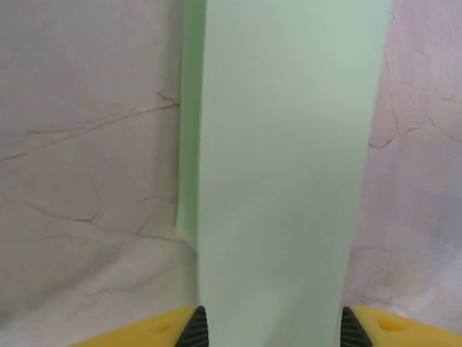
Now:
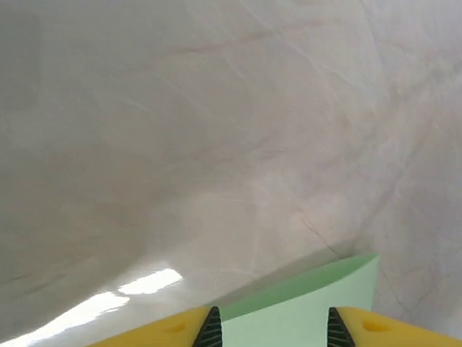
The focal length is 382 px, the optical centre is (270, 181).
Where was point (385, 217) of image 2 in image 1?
out of view
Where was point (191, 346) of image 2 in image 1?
on the gripper
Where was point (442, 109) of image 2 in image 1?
out of view
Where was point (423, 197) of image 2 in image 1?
[426, 2]
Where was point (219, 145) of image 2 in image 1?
out of view
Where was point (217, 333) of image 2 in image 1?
on the gripper
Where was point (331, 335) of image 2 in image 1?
on the gripper
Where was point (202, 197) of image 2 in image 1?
out of view
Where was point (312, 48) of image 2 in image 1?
out of view
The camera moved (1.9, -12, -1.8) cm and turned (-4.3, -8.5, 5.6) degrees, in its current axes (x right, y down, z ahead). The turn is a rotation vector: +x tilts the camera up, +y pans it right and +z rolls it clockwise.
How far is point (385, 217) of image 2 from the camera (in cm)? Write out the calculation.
In image 1: out of view, so can't triangulate
Estimated depth ≈ 17.1 cm
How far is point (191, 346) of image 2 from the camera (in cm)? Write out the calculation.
In image 1: it moves with the camera, so can't triangulate
Estimated depth ≈ 6.9 cm
